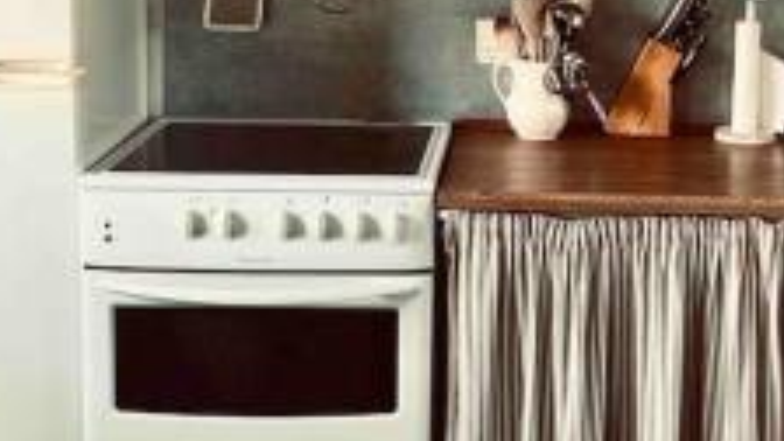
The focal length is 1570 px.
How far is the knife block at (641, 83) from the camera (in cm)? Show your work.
Edges: (651, 37), (637, 137)
Real size ≈ 21.4 cm
Size in pixels = √((651 - 637)² + (137 - 37)²) = 101 px
Distance = focal length · real size / size in pixels = 1570 · 21.4 / 101 = 332.7 cm
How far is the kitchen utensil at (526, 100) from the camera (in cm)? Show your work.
Edges: (515, 57), (549, 142)
Real size ≈ 18.6 cm
Size in pixels = √((549 - 515)² + (142 - 57)²) = 92 px
Distance = focal length · real size / size in pixels = 1570 · 18.6 / 92 = 317.4 cm
